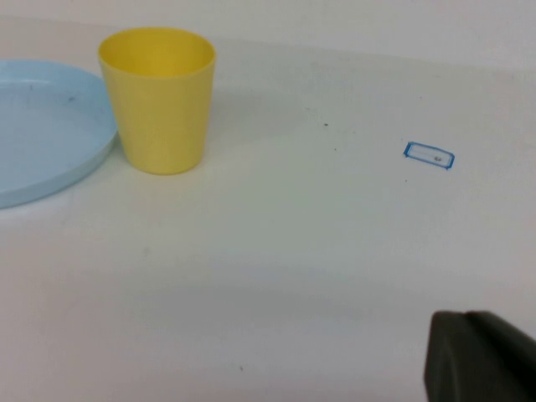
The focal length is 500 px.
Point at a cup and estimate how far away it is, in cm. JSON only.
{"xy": [157, 100], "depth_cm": 32.5}
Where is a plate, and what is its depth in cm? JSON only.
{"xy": [46, 135], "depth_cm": 40.1}
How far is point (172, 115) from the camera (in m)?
0.338
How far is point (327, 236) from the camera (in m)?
0.342
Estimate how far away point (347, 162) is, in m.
0.403
